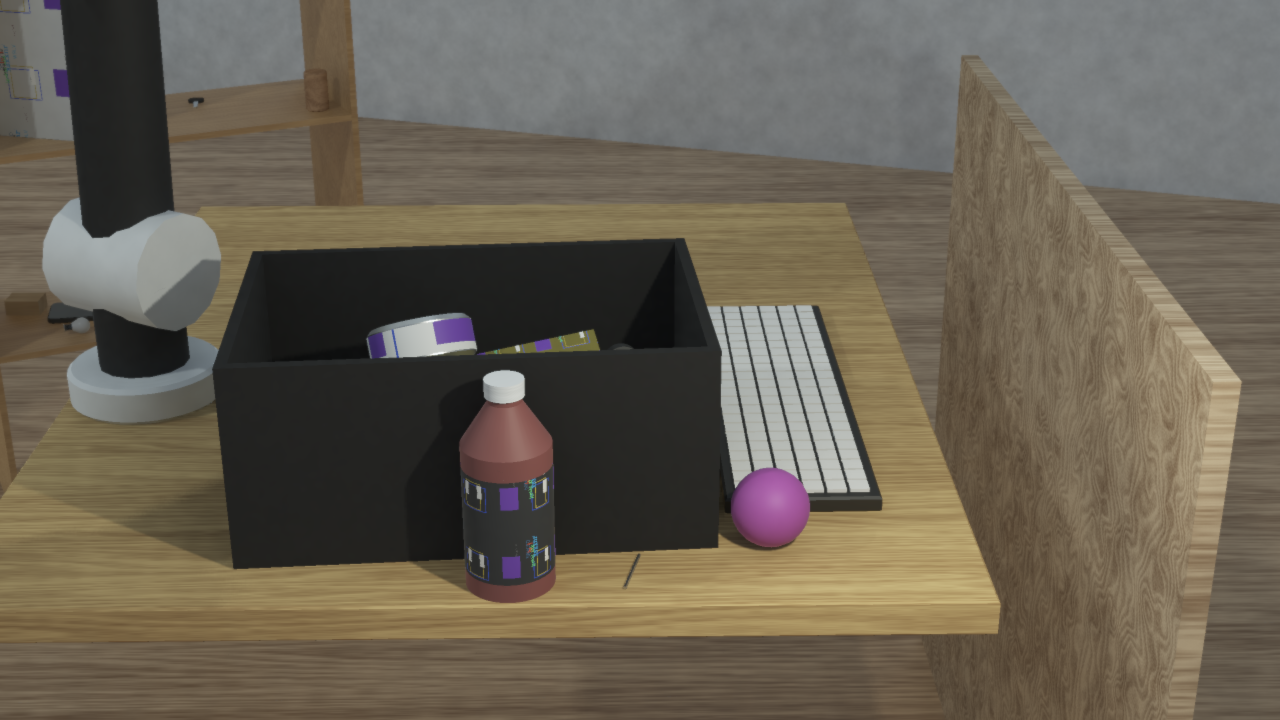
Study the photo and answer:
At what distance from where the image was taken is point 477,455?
4.212ft

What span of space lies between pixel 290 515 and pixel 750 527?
356 mm

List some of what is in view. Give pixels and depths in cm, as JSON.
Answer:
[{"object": "ball", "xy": [770, 507], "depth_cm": 136.6}, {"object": "can", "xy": [424, 337], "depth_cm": 137.9}]

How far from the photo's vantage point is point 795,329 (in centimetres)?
177.8

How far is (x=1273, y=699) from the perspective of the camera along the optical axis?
91.57 inches

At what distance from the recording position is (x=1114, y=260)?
4.894ft

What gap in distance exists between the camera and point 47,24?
2511mm

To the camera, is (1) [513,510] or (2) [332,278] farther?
(2) [332,278]

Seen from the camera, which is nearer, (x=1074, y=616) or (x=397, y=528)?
(x=397, y=528)

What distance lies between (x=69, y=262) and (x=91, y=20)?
224mm

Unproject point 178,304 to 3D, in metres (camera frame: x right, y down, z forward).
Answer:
(-0.420, -0.050, 1.603)

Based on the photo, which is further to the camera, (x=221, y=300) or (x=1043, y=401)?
(x=221, y=300)

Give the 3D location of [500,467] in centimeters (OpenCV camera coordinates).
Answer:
(-10.1, 7.8, 128.0)

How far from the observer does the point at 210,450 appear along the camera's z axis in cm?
156.5

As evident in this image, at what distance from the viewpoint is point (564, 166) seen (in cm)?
454.0

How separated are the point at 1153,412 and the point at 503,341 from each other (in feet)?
1.858

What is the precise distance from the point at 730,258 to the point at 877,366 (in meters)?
0.338

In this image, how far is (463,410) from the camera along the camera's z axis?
52.57 inches
